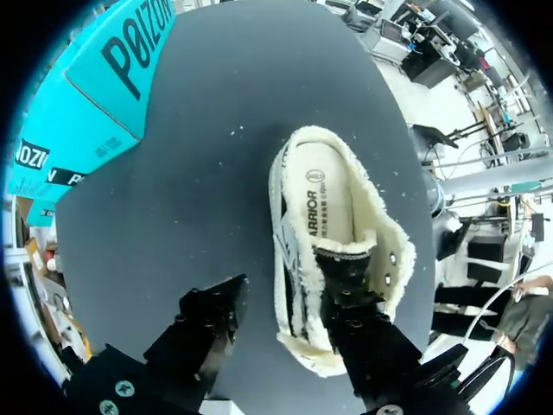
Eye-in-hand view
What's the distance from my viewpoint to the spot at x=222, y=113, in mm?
184 millimeters

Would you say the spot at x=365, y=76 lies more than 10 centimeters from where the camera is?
yes

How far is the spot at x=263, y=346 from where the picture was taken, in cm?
17.8 centimeters

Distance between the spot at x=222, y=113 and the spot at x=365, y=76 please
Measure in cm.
25.3 centimeters

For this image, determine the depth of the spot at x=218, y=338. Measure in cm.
5.9 centimeters

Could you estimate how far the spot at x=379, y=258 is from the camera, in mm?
119 millimeters

